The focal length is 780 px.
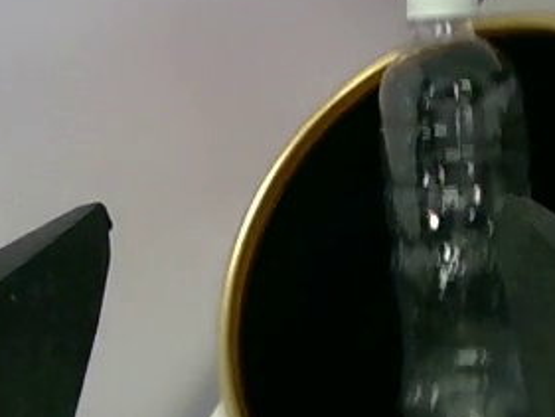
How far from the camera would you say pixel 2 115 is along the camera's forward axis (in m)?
0.534

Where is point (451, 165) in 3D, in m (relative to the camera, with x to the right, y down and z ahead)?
(0.073, -0.018, 0.326)

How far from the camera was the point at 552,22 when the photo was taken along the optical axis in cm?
32.1

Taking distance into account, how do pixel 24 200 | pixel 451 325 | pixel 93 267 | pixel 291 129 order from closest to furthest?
pixel 93 267, pixel 451 325, pixel 24 200, pixel 291 129

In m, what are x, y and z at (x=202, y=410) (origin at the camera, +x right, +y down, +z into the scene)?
(-0.066, 0.180, 0.735)

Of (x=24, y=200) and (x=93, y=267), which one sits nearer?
(x=93, y=267)

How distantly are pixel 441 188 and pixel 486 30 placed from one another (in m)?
0.078

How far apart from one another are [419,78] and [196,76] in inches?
11.78

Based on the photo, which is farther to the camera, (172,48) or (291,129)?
(291,129)

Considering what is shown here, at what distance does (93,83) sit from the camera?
1.830 ft

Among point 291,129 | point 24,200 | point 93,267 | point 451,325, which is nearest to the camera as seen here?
point 93,267

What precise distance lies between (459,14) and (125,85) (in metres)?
0.314

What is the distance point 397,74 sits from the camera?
13.24 inches

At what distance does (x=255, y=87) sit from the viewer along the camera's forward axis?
2.063 feet

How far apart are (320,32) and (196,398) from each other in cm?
34.3

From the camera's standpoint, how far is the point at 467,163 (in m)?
0.325

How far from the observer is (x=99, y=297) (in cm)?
14.8

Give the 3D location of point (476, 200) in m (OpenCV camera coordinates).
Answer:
(0.084, -0.003, 0.326)

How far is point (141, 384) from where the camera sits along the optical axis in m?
0.688

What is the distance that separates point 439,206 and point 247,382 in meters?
0.111

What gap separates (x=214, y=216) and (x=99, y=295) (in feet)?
1.669

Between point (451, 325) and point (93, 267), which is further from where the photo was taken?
point (451, 325)

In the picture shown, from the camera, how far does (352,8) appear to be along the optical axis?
0.648 metres
